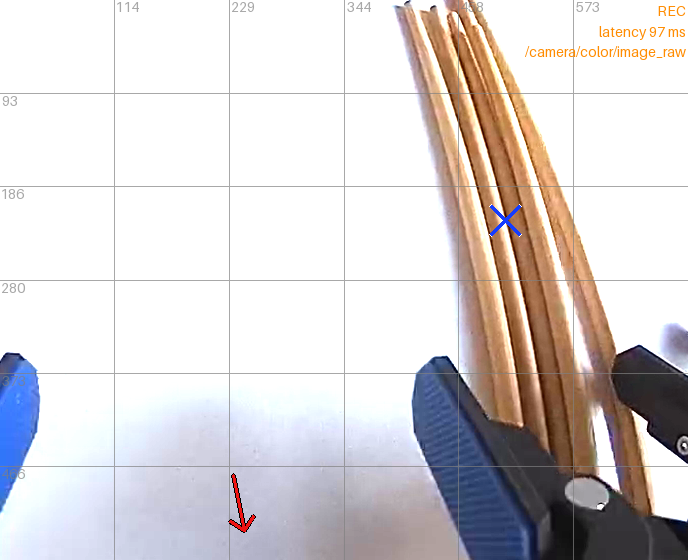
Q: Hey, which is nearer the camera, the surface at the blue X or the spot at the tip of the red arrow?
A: spot at the tip of the red arrow
